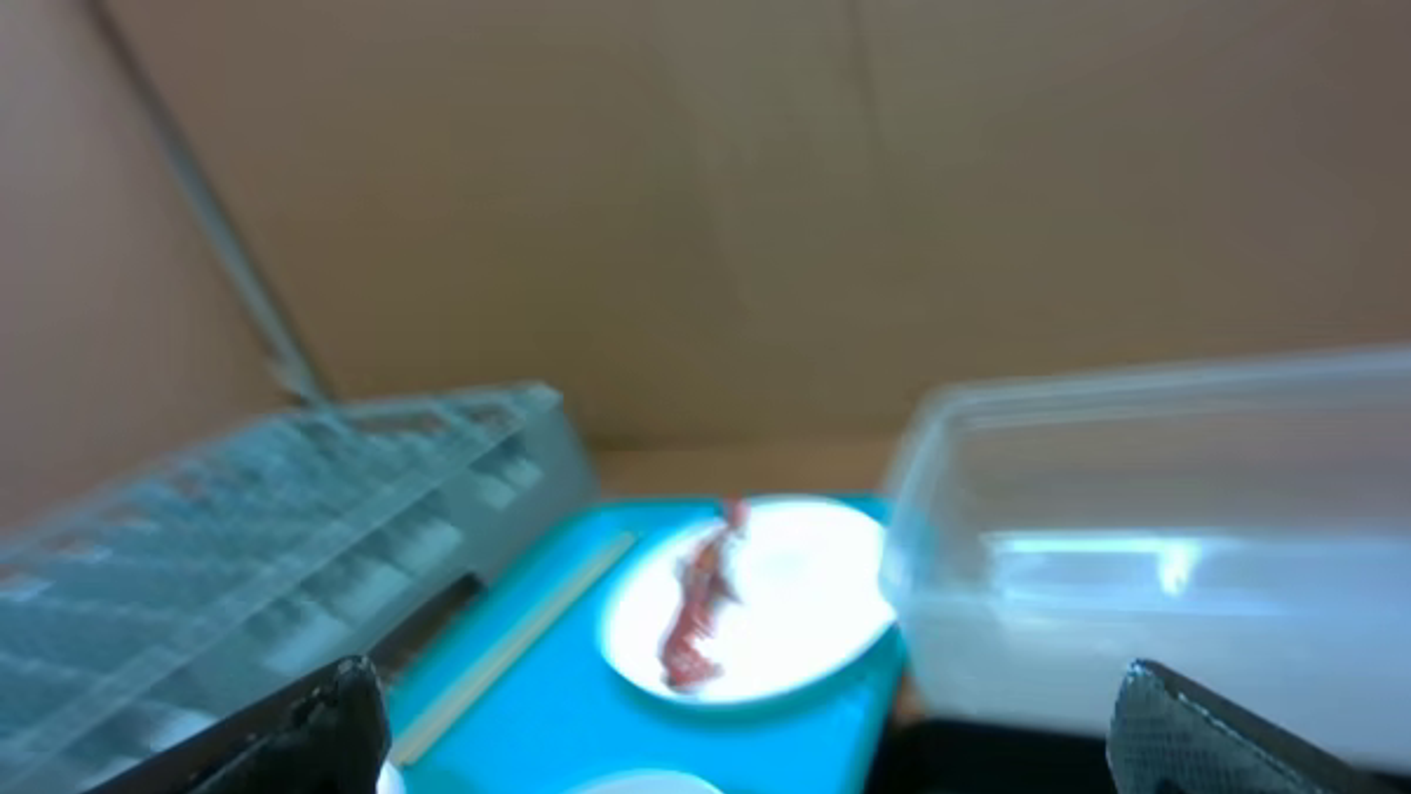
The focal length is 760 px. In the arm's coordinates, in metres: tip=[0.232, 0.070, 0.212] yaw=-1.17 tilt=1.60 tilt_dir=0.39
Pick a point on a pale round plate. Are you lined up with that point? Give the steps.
Pale round plate: at (811, 614)
Spot straight below the gripper: below the image
Offset right in the image ≈ -0.018 m
Offset up in the image ≈ 0.296 m
Image right, in the arm's axes = (cos(yaw), sin(yaw)) = (cos(-1.17), sin(-1.17)) = (0.390, -0.921)
Image up, in the arm's axes = (-sin(yaw), cos(yaw)) = (0.921, 0.390)
Move = offset right * image right + offset up * image up = -0.018 * (0.390, -0.921) + 0.296 * (0.921, 0.390) = (0.266, 0.132) m
New position = tip + move = (0.232, 0.070) + (0.266, 0.132) = (0.498, 0.202) m
Distance to move = sqrt(0.266^2 + 0.132^2) = 0.297 m
Lined up (within 0.02 m)? 0.297 >= 0.02, so no
